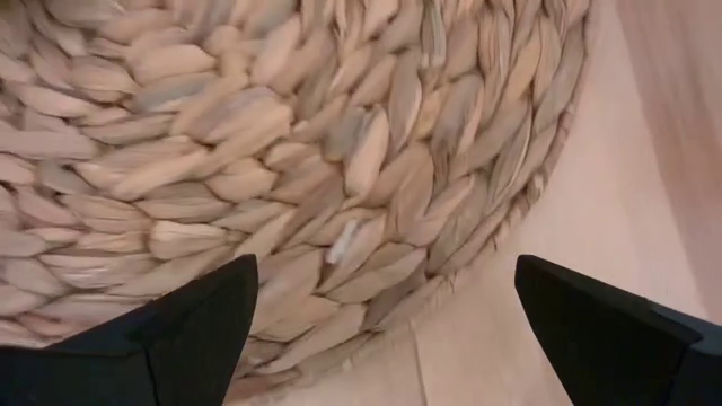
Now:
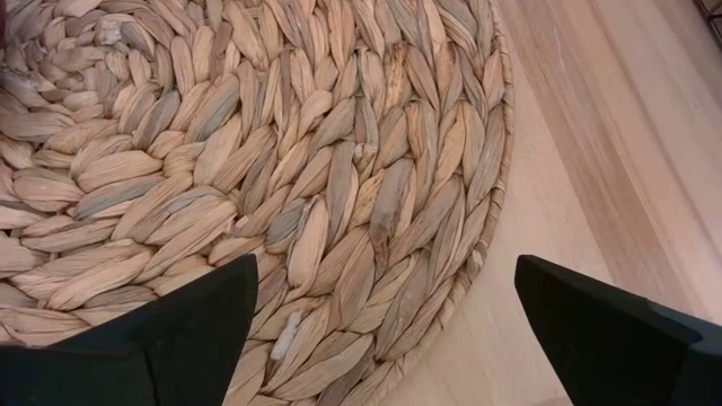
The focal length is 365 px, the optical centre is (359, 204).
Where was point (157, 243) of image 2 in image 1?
[214, 142]
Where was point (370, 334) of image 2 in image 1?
[424, 248]
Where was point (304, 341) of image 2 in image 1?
[358, 248]
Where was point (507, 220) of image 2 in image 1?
[571, 148]
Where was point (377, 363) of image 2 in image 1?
[428, 277]
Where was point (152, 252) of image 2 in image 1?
[209, 150]
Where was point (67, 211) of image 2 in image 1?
[123, 103]
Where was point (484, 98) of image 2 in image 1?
[565, 14]
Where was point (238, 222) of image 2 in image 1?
[296, 127]
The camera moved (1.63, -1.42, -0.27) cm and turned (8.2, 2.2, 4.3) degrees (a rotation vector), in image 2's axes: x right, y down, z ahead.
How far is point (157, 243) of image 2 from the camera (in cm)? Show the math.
In image 1: (214, 142)
Lens distortion: small
Corrected for the turn = (214, 142) rotated by (-8.2, -2.2, -4.3) degrees = (197, 206)
Disparity in x = 197 − 157 = 40 px
Pixels from centre = 197 − 359 = -162 px
Depth = (focal length × move right − pixels from centre × move ahead) ÷ disparity = (365 × 1.63 − (-162) × (-0.27)) ÷ 40 = (594.95 − 43.74) ÷ 40 = 551.21 ÷ 40 = 13.8 cm
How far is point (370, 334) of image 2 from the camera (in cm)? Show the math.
In image 1: (424, 248)
Lens distortion: small
Corrected for the turn = (424, 248) rotated by (-8.2, -2.2, -4.3) degrees = (416, 297)
Disparity in x = 416 − 370 = 46 px
Pixels from centre = 416 − 359 = 57 px
Depth = (focal length × move right − pixels from centre × move ahead) ÷ disparity = (365 × 1.63 − 57 × (-0.27)) ÷ 46 = (594.95 − (-15.39)) ÷ 46 = 610.34 ÷ 46 = 13.3 cm
